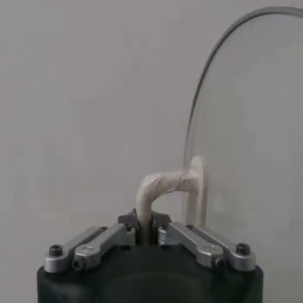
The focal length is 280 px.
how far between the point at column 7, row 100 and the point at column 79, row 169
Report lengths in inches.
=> That's roughly 6.3 in.
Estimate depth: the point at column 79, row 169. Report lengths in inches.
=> The camera is 17.9 in from the point at column 79, row 169.
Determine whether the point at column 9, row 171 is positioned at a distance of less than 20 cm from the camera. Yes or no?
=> no
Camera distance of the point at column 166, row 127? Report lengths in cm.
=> Looks like 43.9 cm.
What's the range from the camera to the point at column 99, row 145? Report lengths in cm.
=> It's 44.6 cm away.
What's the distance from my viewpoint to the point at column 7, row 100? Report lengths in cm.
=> That's 43.7 cm.
